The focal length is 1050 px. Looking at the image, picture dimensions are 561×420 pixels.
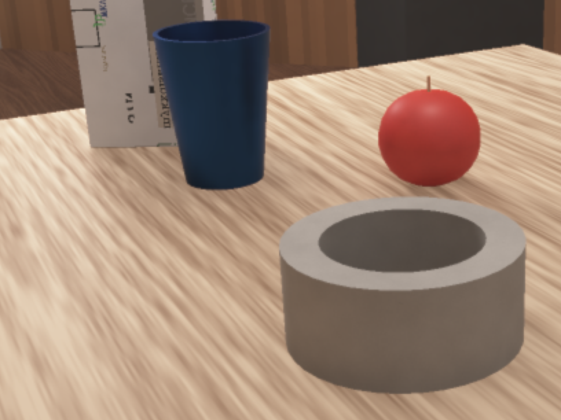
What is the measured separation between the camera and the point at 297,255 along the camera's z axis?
0.463m

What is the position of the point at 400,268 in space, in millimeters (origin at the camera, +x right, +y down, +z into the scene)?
(60, 29, 520)

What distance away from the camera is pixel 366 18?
1.937 metres

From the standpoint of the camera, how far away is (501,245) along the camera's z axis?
45.9 cm

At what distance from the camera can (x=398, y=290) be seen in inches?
16.64

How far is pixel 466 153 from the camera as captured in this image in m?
0.654

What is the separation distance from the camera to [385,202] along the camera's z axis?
0.520m

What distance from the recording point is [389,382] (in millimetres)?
438

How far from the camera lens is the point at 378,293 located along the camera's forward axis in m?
0.425

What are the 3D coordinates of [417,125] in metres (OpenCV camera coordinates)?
(0.084, -0.052, 0.648)

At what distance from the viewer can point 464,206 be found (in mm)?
507
